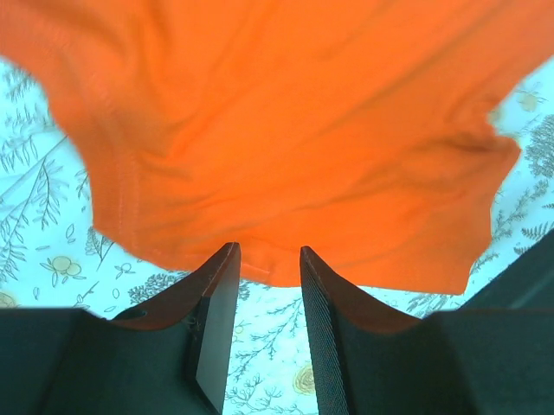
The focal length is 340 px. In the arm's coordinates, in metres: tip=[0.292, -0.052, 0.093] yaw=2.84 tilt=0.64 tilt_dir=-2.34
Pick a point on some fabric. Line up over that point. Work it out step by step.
Fabric: at (275, 127)
Going straight down, the gripper lands at: (228, 201)
Offset right in the image ~ 0.032 m
Offset up in the image ~ 0.046 m
Image right, in the arm's axes = (cos(yaw), sin(yaw)) = (cos(2.84), sin(2.84)) = (-0.955, 0.297)
Image up, in the arm's axes = (-sin(yaw), cos(yaw)) = (-0.297, -0.955)
Move = offset right * image right + offset up * image up = 0.032 * (-0.955, 0.297) + 0.046 * (-0.297, -0.955) = (-0.044, -0.034) m
Target = tip + move = (0.292, -0.052) + (-0.044, -0.034) = (0.248, -0.086) m
Length of the move = sqrt((-0.044)**2 + (-0.034)**2) = 0.056 m
Lined up before the move (within 0.02 m)? 0.056 >= 0.02, so no
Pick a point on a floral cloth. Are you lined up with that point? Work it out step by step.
Floral cloth: at (56, 263)
Going straight down, the gripper lands at: (228, 201)
Offset right in the image ~ -0.106 m
Offset up in the image ~ -0.032 m
Image right, in the arm's axes = (cos(yaw), sin(yaw)) = (cos(2.84), sin(2.84)) = (-0.955, 0.297)
Image up, in the arm's axes = (-sin(yaw), cos(yaw)) = (-0.297, -0.955)
Move = offset right * image right + offset up * image up = -0.106 * (-0.955, 0.297) + (-0.032) * (-0.297, -0.955) = (0.111, -0.001) m
Target = tip + move = (0.292, -0.052) + (0.111, -0.001) = (0.403, -0.053) m
Length of the move = sqrt(0.111**2 + (-0.001)**2) = 0.111 m
Lined up (within 0.02 m)? 0.111 >= 0.02, so no
